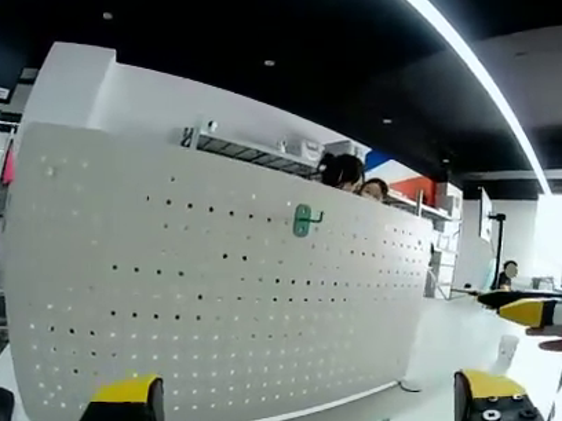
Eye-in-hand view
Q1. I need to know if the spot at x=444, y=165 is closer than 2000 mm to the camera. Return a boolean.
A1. False

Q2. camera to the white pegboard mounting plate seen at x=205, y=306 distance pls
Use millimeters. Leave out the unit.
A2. 326

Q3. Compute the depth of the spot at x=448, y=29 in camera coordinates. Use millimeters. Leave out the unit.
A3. 1457

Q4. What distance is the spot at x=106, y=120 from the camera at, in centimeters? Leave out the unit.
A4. 234.3

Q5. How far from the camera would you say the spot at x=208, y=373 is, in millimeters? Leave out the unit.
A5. 322

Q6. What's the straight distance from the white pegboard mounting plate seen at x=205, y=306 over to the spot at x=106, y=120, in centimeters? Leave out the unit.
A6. 275.6

